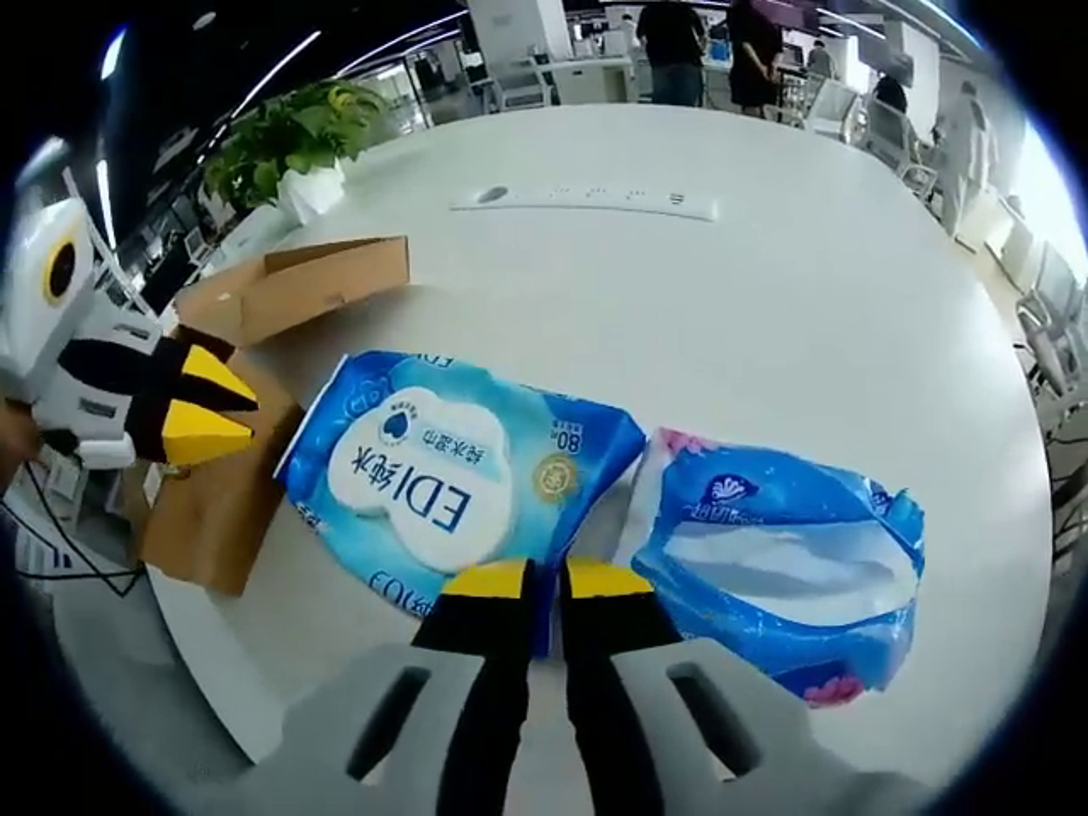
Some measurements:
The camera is 16 cm above the table.
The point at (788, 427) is 0 cm above the table.
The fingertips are 3 cm off the table.
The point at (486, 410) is 4 cm above the table.
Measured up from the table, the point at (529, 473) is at 4 cm.
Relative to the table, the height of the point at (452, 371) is 4 cm.
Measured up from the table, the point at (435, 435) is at 4 cm.
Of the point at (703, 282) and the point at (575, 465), the point at (575, 465) is higher.
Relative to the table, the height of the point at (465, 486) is 4 cm.
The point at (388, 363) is 3 cm above the table.
